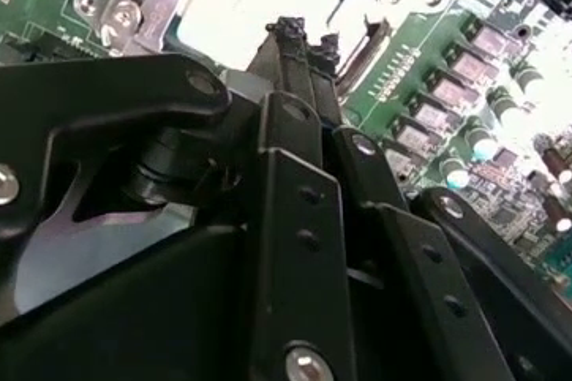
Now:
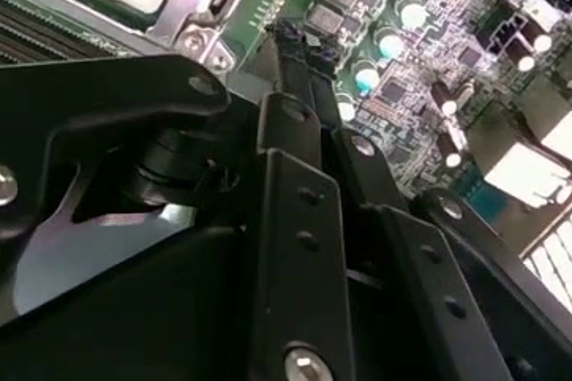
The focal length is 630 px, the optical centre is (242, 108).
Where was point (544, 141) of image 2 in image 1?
out of view
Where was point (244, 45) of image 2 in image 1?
[361, 114]
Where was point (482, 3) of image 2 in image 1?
out of view
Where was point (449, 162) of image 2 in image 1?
[559, 226]
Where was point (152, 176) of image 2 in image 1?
on the gripper
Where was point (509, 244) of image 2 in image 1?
out of view
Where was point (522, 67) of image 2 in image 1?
out of view
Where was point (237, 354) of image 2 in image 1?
on the gripper
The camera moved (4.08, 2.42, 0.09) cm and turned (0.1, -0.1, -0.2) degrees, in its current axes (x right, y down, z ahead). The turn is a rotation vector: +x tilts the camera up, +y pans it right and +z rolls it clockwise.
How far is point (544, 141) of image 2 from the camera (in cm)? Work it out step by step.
Match in image 1: out of view, so can't triangulate
Depth ≈ 19.6 cm
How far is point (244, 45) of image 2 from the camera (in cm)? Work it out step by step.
Match in image 1: (361, 114)
Lens distortion: small
Without the rotation = (361, 114) rotated by (-0.1, 0.1, 0.2) degrees = (362, 116)
Parallax in x = 362 - 244 = 118 px
Pixels from centre = 362 - 242 = 120 px
Depth = (focal length × move right - pixels from centre × move ahead) / parallax = (630 × 4.08 - 120 × 0.09) / 118 = (2570.4 - 10.8) / 118 = 2559.6 / 118 = 21.7 cm
